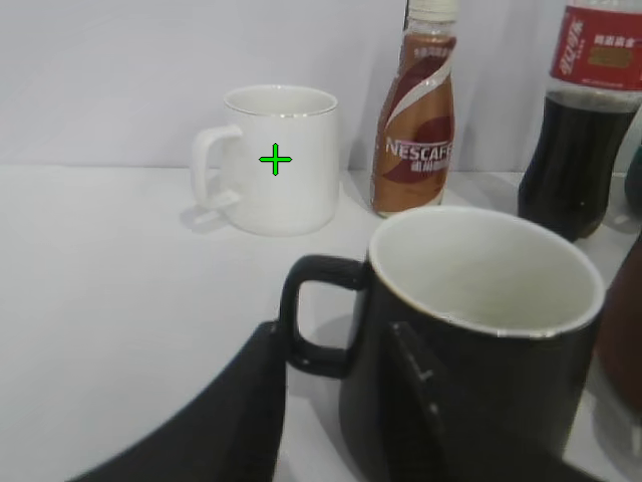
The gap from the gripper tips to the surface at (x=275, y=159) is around 22.3 cm.
